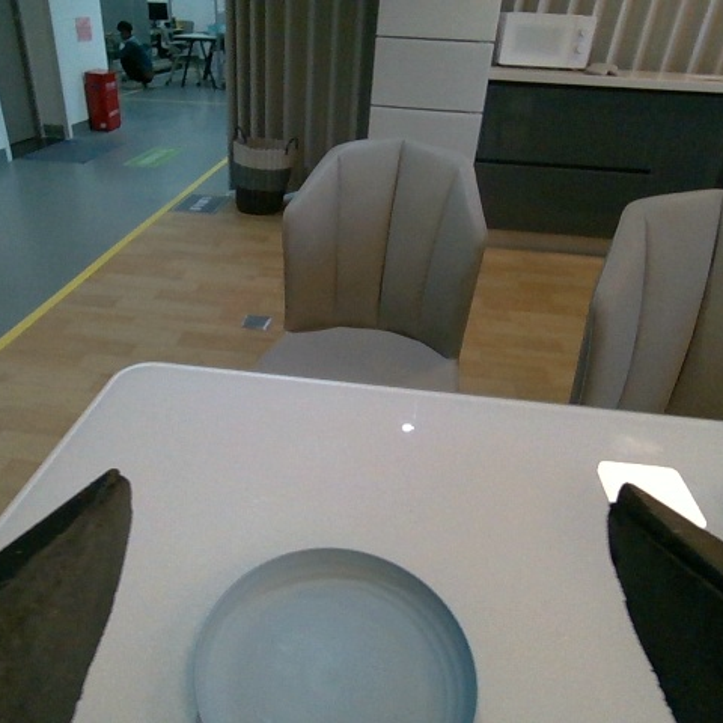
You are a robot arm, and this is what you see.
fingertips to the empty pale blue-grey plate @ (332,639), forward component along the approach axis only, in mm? Close to 217 millimeters.
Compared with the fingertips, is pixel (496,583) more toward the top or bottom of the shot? Pixel (496,583) is closer to the bottom edge than the fingertips.
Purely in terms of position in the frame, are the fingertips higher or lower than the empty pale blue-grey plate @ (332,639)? In the frame, the fingertips appear higher than the empty pale blue-grey plate @ (332,639).
